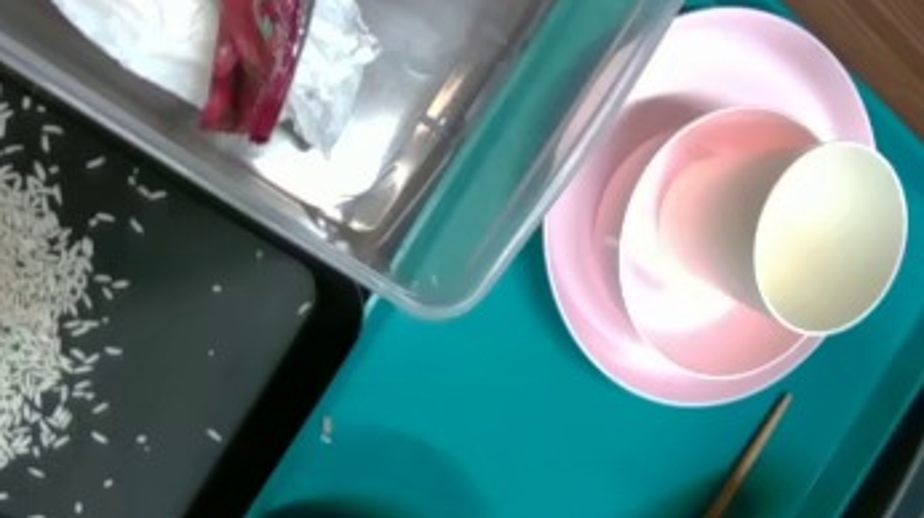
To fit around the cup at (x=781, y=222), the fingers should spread 0.065 meters.
